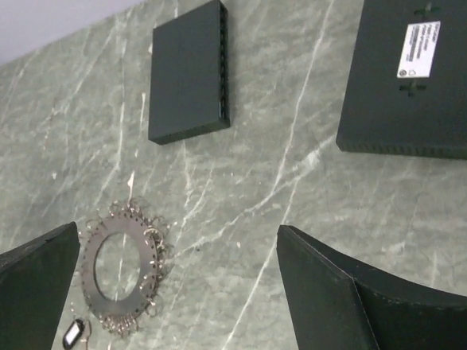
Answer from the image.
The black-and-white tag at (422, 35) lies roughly 264 mm from the fingertips.
